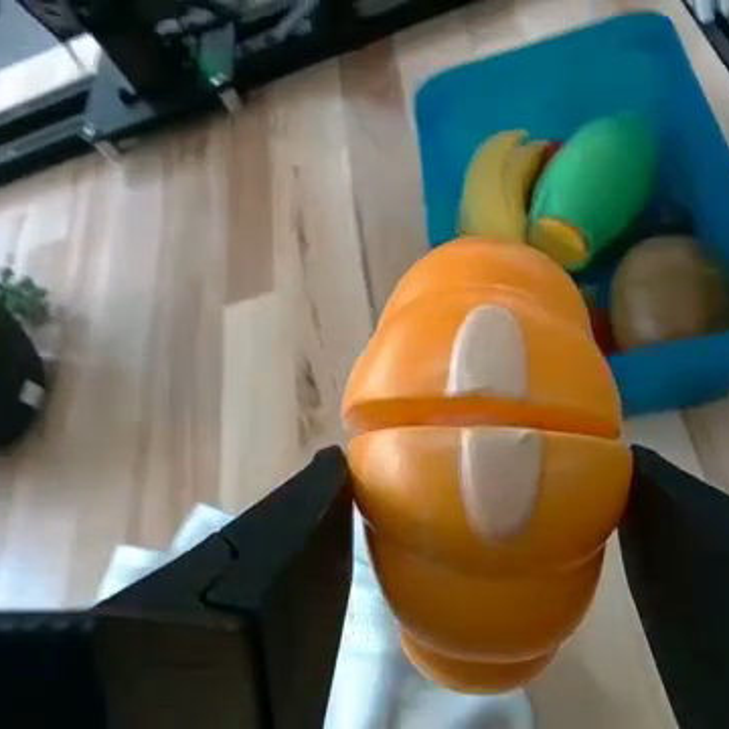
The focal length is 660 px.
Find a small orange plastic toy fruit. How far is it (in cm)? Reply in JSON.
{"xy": [489, 458], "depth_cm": 8.6}
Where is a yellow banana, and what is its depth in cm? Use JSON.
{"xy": [507, 160], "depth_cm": 34.0}
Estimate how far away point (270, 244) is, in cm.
40.7
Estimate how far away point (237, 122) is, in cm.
48.3
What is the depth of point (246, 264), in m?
0.41
